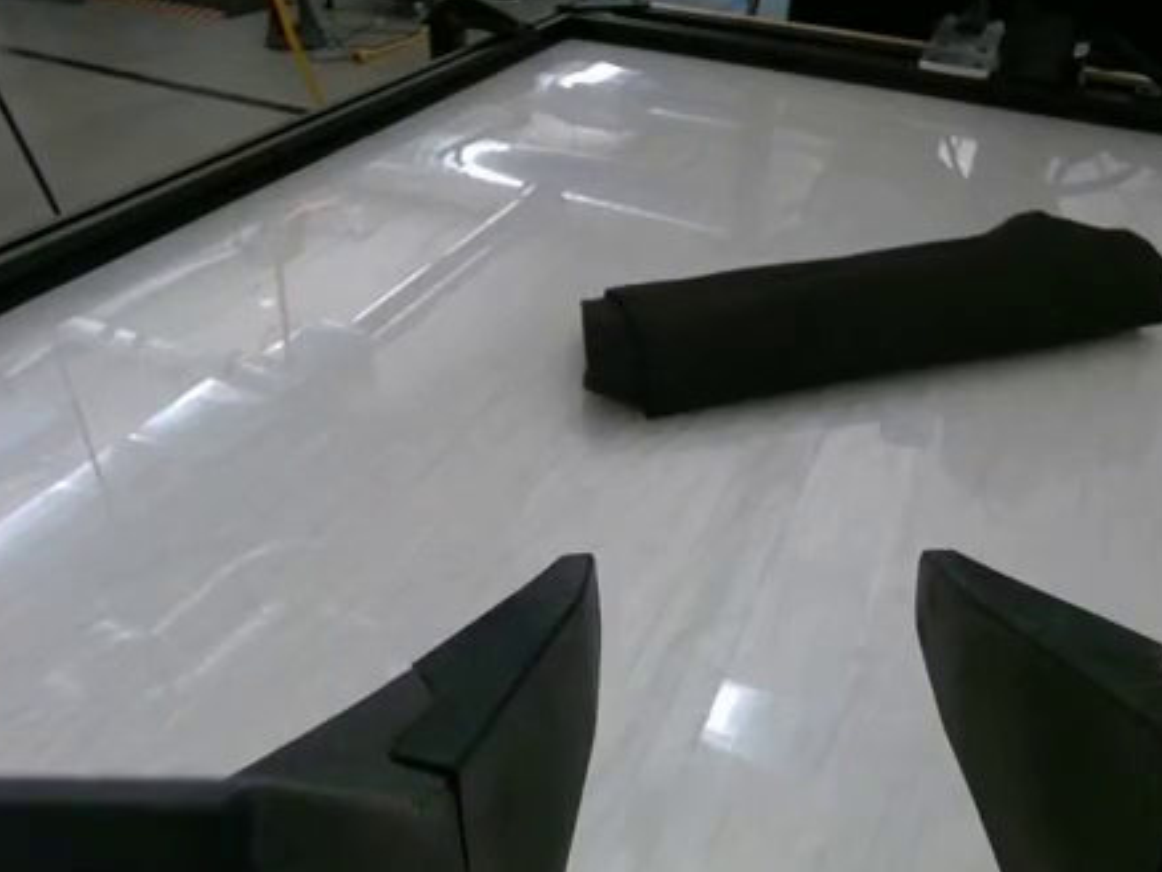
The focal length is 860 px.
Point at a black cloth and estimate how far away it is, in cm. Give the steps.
Pixel: (748, 333)
Endpoints: (866, 253), (887, 370)
Apparent size = sqrt((887 - 866)^2 + (370 - 253)^2) = 119 px
Real size ≈ 5.0 cm
Distance = focal length * real size / apparent size = 860 * 5.0 / 119 = 36.1 cm
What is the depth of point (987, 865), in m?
0.206
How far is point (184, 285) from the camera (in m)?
0.397
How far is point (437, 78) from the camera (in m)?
0.591
